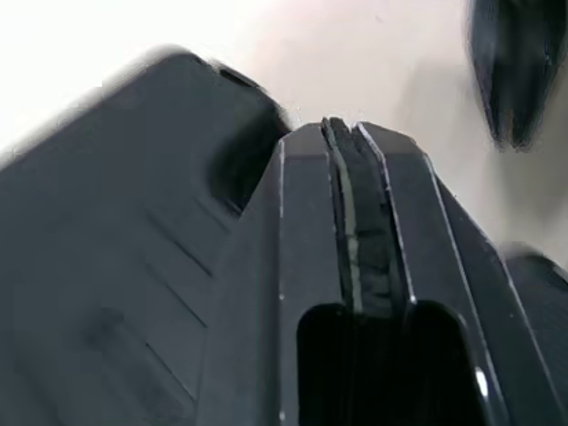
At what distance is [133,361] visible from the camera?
17.9 cm

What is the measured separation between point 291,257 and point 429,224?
0.67 inches

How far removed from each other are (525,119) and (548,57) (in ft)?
0.080

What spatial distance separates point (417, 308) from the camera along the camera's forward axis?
0.191 feet

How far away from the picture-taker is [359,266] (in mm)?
61

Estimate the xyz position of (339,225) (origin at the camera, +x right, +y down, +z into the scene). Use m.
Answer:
(0.007, 0.001, 0.065)

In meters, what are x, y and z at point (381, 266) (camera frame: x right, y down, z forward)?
(0.011, 0.006, 0.061)

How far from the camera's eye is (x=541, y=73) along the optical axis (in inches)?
7.60

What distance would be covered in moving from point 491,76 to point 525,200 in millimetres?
66

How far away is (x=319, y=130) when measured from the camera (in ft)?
0.280

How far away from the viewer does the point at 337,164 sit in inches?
2.89

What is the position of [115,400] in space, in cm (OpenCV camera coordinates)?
(-5.1, 5.7, 17.3)

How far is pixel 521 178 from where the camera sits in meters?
0.242

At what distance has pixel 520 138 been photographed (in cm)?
20.4

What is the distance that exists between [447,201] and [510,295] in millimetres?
14

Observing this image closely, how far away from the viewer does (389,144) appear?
7.7 centimetres
